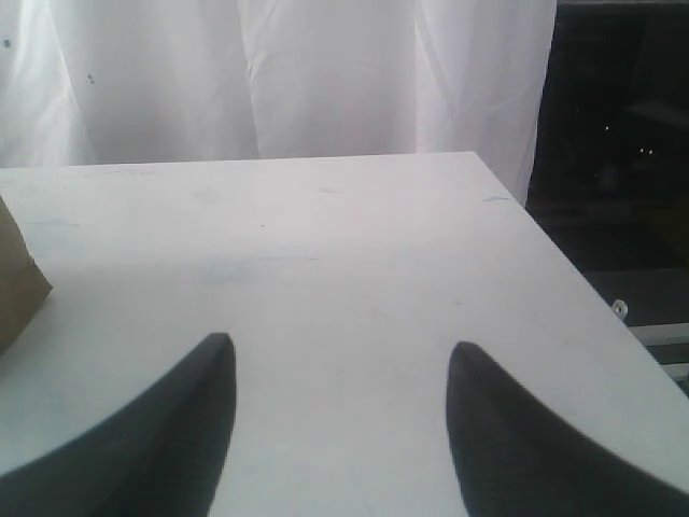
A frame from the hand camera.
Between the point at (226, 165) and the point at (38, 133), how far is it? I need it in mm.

281 millimeters

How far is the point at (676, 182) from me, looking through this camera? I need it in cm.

154.5 centimeters

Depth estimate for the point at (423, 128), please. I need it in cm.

83.9 centimeters

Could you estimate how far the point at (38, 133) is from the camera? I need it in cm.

76.4 centimeters

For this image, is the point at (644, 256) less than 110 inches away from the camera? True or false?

true

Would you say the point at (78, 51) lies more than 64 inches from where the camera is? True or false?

false

